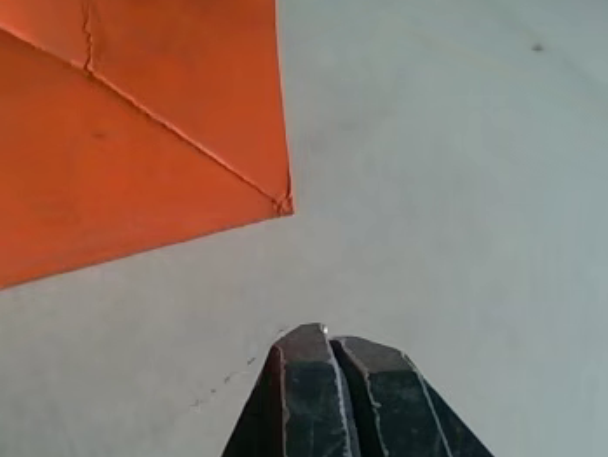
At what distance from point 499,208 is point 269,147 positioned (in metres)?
0.070

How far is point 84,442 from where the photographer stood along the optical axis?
0.151 metres

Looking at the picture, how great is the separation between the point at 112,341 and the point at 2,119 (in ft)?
0.189

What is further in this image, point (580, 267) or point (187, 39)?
point (580, 267)

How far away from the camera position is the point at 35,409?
0.154 metres

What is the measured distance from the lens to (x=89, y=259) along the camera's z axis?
0.580ft

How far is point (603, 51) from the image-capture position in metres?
0.242

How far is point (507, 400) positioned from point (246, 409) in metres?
0.107

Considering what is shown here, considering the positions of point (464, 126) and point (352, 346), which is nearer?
point (352, 346)

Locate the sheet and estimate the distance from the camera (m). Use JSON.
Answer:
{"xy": [103, 49], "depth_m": 0.142}

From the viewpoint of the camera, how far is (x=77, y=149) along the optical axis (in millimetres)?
155

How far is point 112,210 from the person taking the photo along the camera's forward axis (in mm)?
172

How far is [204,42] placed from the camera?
14.9 cm

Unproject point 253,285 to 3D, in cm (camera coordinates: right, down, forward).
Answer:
(-1.3, 1.5, 17.8)

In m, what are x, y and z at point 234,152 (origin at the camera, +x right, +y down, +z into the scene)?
(-0.017, -0.019, 0.172)

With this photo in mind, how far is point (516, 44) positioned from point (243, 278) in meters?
0.131

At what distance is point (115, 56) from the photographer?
14.4 cm

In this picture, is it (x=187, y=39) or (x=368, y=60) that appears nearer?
(x=187, y=39)
